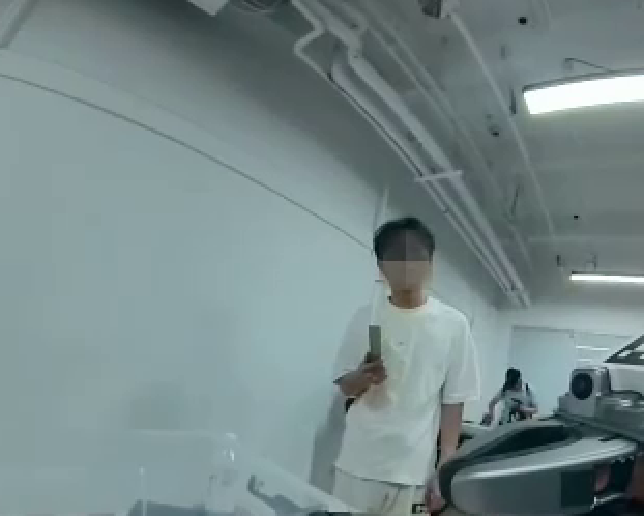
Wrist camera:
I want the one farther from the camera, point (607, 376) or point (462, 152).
Point (462, 152)

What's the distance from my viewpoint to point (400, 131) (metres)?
Roughly 2.20 meters

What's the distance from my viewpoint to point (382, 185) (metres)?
Roughly 2.79 meters

